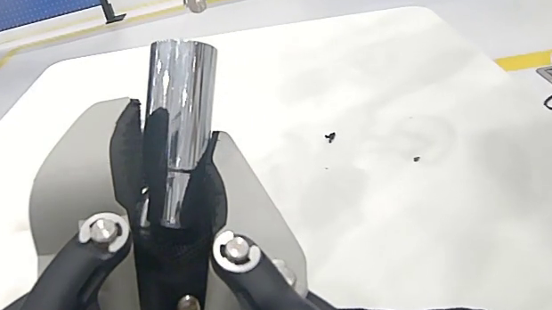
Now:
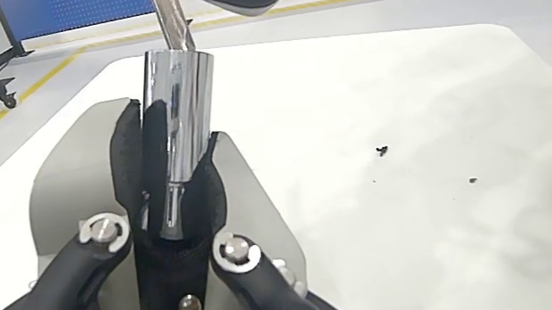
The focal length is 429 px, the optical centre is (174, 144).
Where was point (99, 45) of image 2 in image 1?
[31, 46]
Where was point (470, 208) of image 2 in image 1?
[417, 183]
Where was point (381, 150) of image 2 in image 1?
[329, 137]
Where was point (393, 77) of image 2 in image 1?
[332, 63]
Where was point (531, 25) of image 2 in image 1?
[444, 2]
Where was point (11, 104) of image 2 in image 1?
out of view
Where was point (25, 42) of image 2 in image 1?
out of view
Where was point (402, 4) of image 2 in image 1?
out of view
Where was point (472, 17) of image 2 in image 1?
out of view
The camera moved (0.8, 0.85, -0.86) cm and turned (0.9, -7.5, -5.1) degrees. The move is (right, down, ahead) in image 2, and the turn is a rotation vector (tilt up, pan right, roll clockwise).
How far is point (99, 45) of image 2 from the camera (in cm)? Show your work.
Match in image 1: (31, 46)
Lens distortion: small
With the camera's turn undone = (31, 46) rotated by (-0.9, 7.5, 5.1) degrees = (100, 47)
Disparity in y = 47 − 45 = 2 px, too small to triangulate
Estimated depth ≈ 337.4 cm
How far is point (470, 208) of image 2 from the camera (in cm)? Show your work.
Match in image 1: (417, 183)
Lens distortion: too large to triangulate
Estimated depth ≈ 29.8 cm
